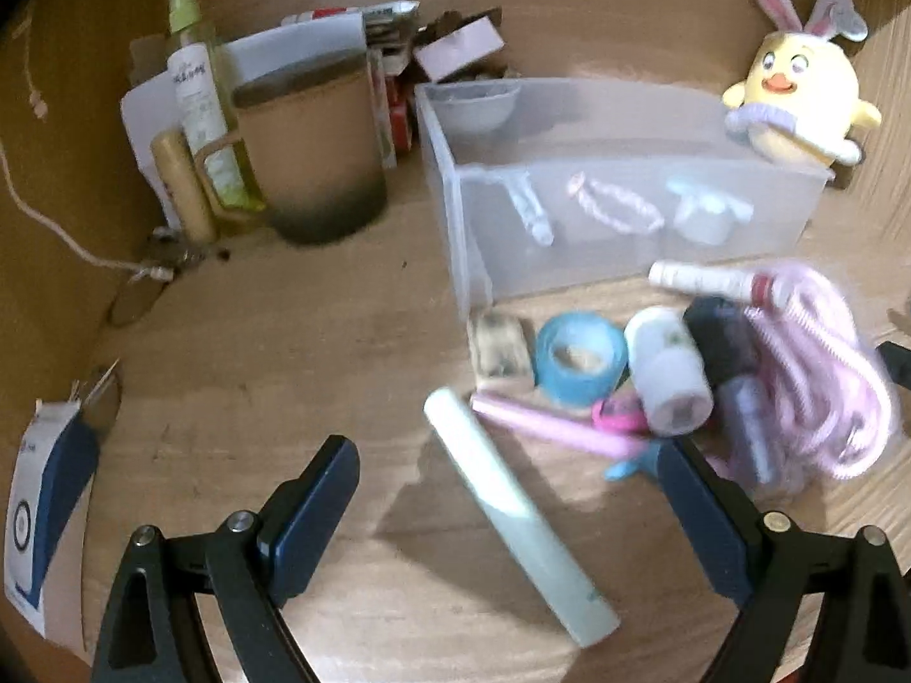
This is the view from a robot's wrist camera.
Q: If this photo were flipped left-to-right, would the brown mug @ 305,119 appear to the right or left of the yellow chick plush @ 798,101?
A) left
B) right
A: B
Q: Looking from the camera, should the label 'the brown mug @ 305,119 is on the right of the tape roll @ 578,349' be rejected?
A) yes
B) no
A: A
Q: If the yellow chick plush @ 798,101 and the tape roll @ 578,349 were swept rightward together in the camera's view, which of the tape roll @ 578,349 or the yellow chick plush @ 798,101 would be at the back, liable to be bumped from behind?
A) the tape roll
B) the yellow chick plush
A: A
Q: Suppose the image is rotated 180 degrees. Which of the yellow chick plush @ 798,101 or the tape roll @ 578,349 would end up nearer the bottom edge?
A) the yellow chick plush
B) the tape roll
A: A
